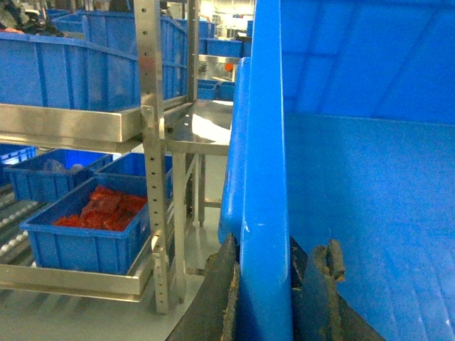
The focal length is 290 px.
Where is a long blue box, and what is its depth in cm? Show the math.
Location: (73, 74)
Edge pixels: (66, 108), (72, 39)
Apparent span = √((72 - 66)² + (108 - 39)²) = 69 px
Physical span ≈ 16.1 cm
Distance from the camera = focal length × physical span / apparent span = 290 × 16.1 / 69 = 67.7 cm
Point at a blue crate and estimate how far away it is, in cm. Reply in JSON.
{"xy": [78, 249], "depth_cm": 95.1}
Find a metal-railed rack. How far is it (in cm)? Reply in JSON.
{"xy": [55, 128], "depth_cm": 69.6}
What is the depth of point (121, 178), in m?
1.362
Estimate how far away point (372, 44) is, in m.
0.229
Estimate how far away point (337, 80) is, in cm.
28.0
